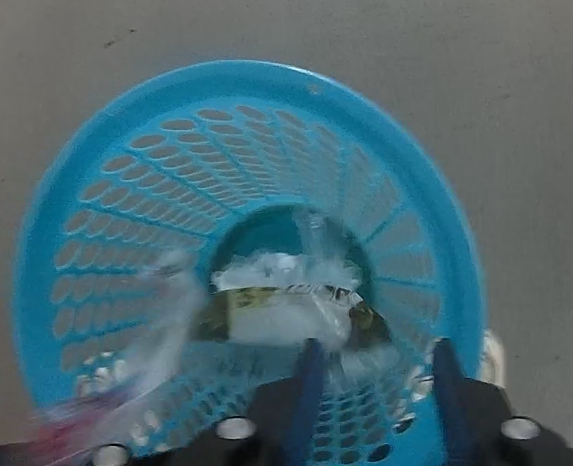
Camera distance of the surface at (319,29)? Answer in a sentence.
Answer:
I'd say 465 millimeters.
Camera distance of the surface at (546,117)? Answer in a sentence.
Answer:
I'd say 410 millimeters.
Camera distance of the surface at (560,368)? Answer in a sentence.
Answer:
I'd say 388 millimeters.
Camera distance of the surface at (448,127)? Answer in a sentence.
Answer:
I'd say 431 millimeters.
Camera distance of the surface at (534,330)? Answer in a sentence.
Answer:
I'd say 398 millimeters.
